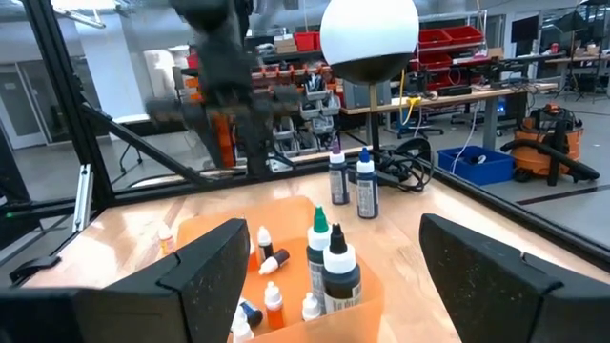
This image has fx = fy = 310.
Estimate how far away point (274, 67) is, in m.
2.190
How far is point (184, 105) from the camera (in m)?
0.352
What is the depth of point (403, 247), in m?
0.430
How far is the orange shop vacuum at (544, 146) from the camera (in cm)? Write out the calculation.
Physical size ≈ 59.6 cm
Opposite edges: (533, 111), (556, 181)
Size in the image = √((556 - 533)² + (181 - 111)²) = 74 px
Depth = focal length · physical size / size in the image = 310 · 59.6 / 74 = 249.7 cm
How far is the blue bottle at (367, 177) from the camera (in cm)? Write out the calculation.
Physical size ≈ 11.4 cm
Opposite edges: (367, 150), (367, 218)
Size in the image = 218 - 150 = 68 px
Depth = focal length · physical size / size in the image = 310 · 11.4 / 68 = 52.0 cm
